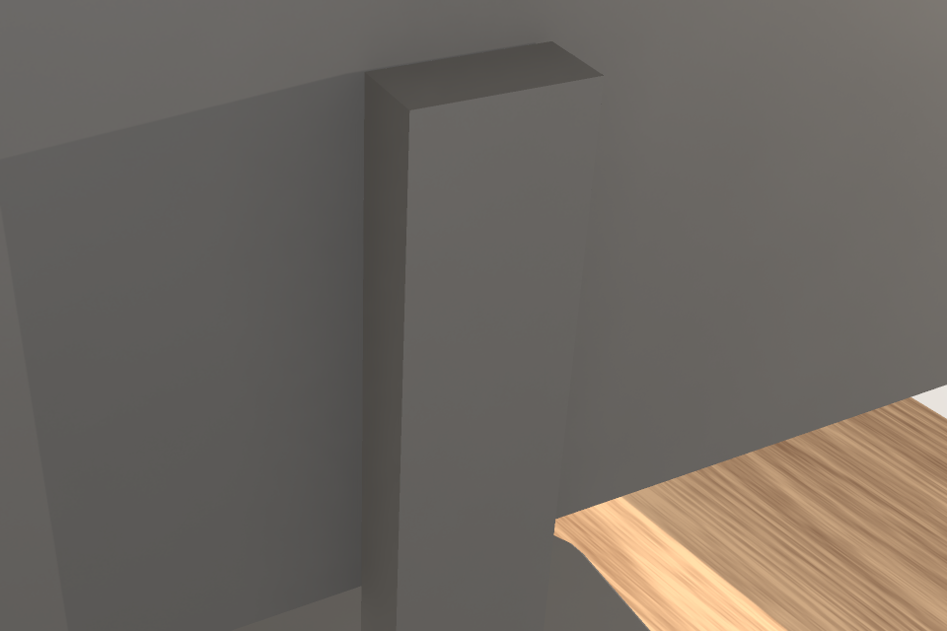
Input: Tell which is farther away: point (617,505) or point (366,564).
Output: The more distant is point (617,505).
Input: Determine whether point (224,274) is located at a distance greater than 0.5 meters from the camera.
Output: nope
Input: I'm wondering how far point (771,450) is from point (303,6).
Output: Around 0.422 meters.
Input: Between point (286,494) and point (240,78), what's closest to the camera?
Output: It's point (240,78).
